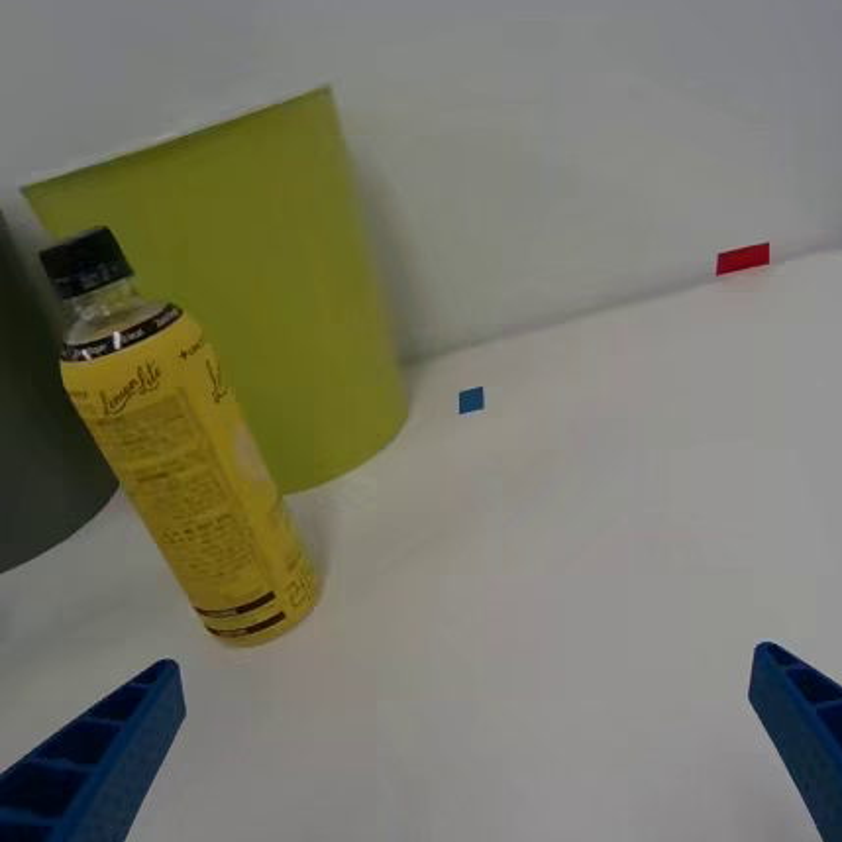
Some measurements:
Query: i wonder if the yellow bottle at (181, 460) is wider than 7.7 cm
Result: No.
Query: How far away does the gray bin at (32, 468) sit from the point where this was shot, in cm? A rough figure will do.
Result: 52 cm.
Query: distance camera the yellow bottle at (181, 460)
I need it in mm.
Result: 334 mm.
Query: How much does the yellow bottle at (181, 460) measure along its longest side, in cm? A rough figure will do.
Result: 20 cm.
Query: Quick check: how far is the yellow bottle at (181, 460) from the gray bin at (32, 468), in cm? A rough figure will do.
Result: 25 cm.
